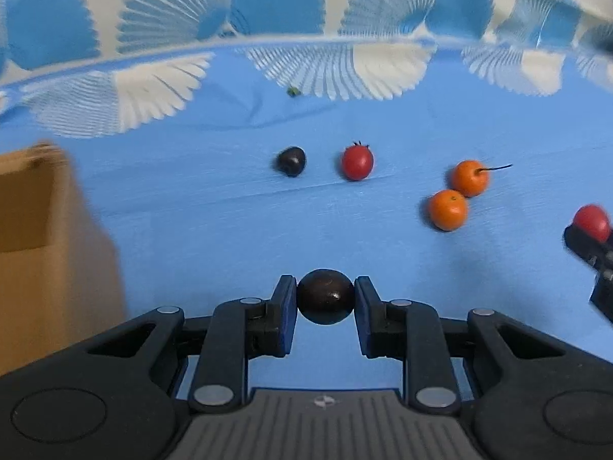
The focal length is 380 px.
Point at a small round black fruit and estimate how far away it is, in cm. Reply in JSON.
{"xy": [292, 161], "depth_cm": 34.1}
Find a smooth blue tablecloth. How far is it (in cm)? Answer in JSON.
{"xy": [216, 220], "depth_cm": 31.5}
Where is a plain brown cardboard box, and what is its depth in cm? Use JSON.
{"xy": [7, 220], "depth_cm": 20.4}
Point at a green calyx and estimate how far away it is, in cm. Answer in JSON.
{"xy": [294, 92], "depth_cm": 41.7}
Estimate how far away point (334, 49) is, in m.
0.472
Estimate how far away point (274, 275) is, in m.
0.294
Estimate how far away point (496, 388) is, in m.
0.059
